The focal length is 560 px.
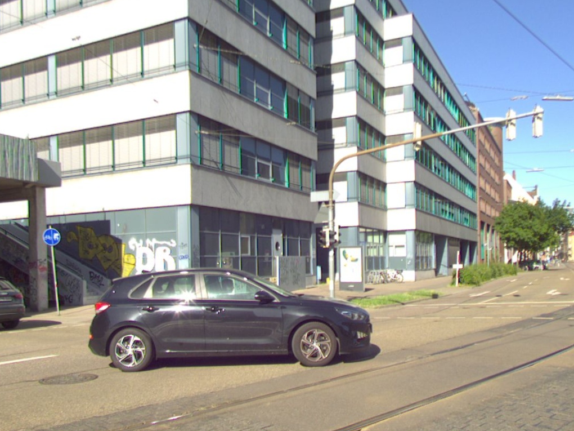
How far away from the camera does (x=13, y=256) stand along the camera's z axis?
24.8 meters

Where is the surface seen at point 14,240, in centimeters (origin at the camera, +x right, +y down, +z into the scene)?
(-1344, 121, 2708)

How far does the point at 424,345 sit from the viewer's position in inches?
398

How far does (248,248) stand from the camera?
27.6m

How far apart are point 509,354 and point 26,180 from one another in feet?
55.1

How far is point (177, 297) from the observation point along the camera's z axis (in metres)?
7.97

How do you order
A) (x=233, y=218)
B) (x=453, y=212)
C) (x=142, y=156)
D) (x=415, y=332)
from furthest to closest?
(x=453, y=212)
(x=233, y=218)
(x=142, y=156)
(x=415, y=332)

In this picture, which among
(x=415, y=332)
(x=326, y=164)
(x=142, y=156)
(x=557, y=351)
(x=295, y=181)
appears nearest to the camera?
(x=557, y=351)

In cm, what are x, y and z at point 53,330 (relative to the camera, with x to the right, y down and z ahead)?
(-719, 342, 1676)

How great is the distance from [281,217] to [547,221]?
205 ft

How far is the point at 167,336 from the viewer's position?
7793 mm

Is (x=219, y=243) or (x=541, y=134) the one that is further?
(x=219, y=243)

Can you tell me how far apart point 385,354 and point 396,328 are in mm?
5002

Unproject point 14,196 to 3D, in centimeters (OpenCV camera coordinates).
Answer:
(-1098, -73, 2228)

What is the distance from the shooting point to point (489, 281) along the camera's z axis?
47.2 m

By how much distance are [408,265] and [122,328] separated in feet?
129

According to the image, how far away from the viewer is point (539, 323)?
539 inches

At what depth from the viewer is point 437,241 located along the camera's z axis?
57.8 meters

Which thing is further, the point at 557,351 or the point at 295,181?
the point at 295,181

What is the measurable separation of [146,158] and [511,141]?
14499 mm

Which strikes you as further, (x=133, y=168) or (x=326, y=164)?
(x=326, y=164)

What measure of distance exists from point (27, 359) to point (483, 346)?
8.26 metres

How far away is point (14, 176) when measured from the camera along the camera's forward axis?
19.0 metres
